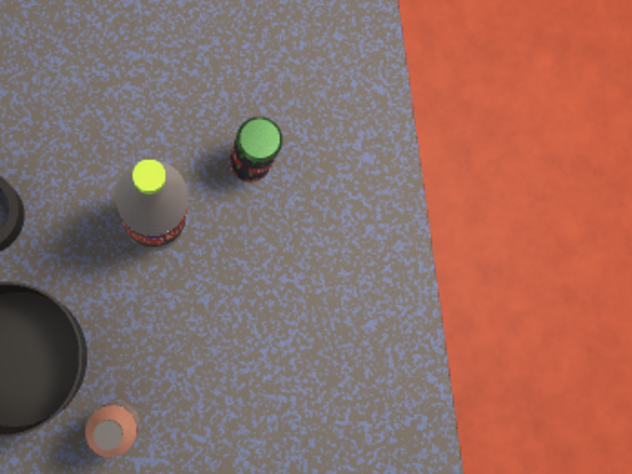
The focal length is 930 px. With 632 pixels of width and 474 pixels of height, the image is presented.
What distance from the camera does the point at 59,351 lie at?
111.1 centimetres

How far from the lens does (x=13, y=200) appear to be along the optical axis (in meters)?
1.081

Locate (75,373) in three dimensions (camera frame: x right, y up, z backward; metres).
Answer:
(-0.289, -0.163, -1.111)

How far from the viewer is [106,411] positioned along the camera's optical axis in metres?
1.003

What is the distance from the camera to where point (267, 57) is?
120.0 centimetres

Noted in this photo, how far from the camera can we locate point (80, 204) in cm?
114.0

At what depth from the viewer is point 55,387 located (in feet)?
3.626

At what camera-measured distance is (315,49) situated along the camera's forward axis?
3.973ft

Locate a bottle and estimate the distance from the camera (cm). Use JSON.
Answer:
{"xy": [113, 429], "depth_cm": 96.6}

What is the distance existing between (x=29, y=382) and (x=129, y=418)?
0.168 m

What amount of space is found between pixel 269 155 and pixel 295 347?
0.257m

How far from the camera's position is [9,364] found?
110.0cm

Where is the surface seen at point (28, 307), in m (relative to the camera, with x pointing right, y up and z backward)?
(-0.347, -0.085, -1.111)

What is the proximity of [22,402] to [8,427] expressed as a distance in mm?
34

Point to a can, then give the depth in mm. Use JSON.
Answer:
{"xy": [255, 149], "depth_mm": 1045}
